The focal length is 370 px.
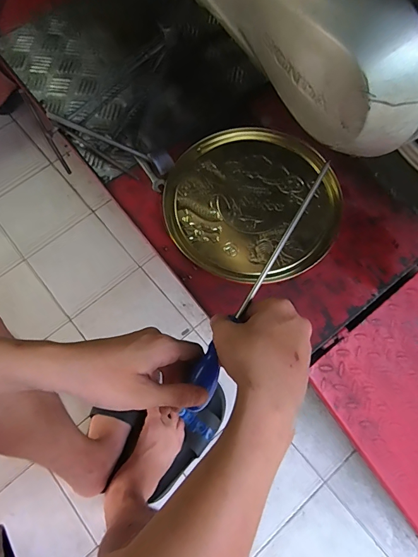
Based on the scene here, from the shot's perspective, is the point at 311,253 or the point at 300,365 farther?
the point at 311,253

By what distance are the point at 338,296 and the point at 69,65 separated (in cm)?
61.8

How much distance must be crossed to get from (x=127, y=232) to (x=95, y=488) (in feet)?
1.756

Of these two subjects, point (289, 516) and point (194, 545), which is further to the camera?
point (289, 516)

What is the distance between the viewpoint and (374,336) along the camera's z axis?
2.152 ft

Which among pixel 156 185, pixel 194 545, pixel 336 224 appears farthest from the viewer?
pixel 156 185

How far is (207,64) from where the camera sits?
62.8 cm

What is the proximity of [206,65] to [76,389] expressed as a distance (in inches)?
22.60

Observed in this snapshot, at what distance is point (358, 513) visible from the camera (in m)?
0.697

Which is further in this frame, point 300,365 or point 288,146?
point 288,146

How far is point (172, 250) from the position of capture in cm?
53.1

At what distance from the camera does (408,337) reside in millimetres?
673

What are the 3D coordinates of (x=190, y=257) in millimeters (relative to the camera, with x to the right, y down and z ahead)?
(-27, -30, 529)

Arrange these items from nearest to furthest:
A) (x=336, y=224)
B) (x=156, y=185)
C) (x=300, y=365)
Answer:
(x=300, y=365) → (x=336, y=224) → (x=156, y=185)

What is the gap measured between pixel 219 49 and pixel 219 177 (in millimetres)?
233

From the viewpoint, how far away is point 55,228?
91.5 centimetres

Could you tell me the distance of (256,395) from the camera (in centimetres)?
23.9

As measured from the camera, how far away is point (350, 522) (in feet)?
2.274

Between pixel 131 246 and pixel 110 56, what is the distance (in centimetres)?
39.1

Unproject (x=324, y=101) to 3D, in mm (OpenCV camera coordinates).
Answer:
(93, -143, 296)

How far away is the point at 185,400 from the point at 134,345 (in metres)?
0.064

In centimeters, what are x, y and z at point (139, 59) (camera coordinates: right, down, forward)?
(-12.3, -39.1, 65.7)

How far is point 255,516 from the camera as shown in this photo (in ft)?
0.741
